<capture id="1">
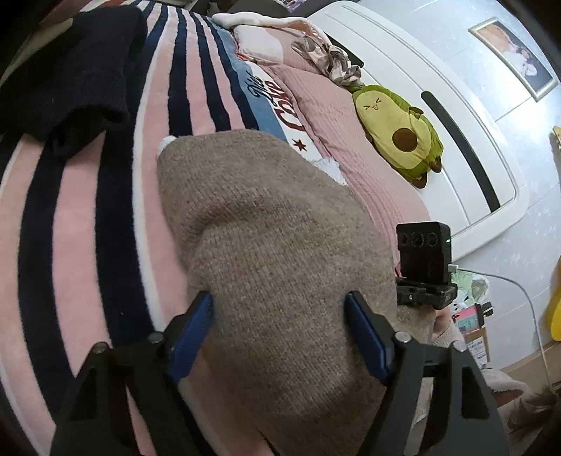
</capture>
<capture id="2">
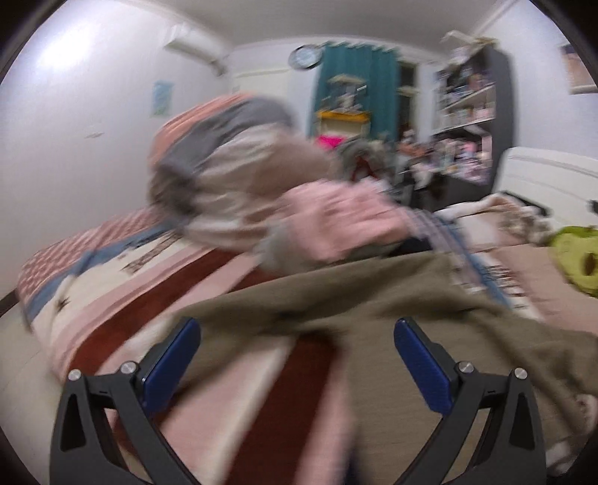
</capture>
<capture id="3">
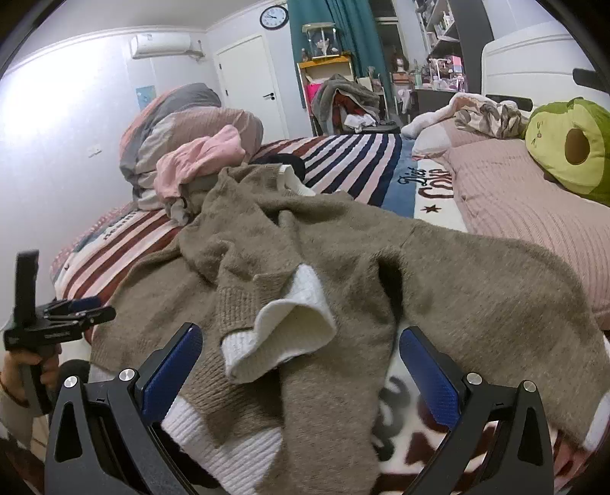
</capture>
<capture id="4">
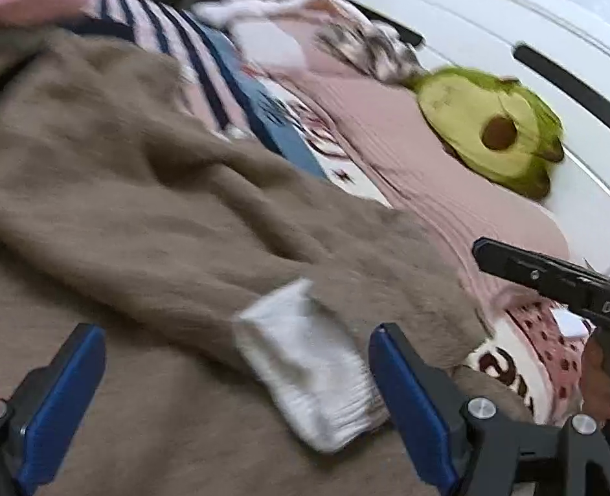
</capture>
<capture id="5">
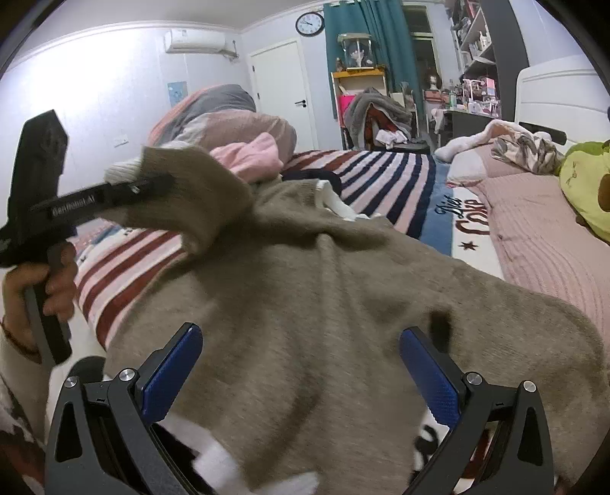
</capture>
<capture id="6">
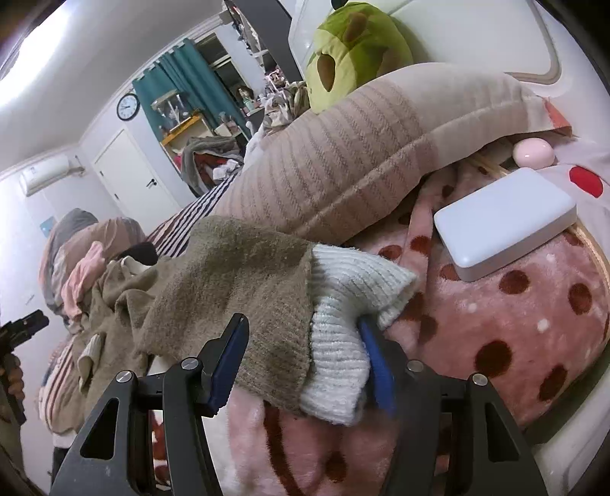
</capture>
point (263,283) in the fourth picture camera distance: 26.0 centimeters
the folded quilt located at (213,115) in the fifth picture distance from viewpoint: 67.3 centimeters
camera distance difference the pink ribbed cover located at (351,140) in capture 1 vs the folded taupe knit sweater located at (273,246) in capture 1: 33.7 centimeters
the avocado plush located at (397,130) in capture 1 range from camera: 53.0 centimeters
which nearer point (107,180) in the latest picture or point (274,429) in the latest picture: point (274,429) in the latest picture
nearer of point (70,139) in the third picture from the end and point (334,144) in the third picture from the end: point (70,139) in the third picture from the end
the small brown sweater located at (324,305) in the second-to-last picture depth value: 24.7 centimeters
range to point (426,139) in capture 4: 76.4 centimeters
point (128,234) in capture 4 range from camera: 25.9 centimeters
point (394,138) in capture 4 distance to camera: 69.4 centimeters
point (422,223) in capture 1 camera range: 23.4 centimeters
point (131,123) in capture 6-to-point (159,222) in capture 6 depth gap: 87.8 centimeters
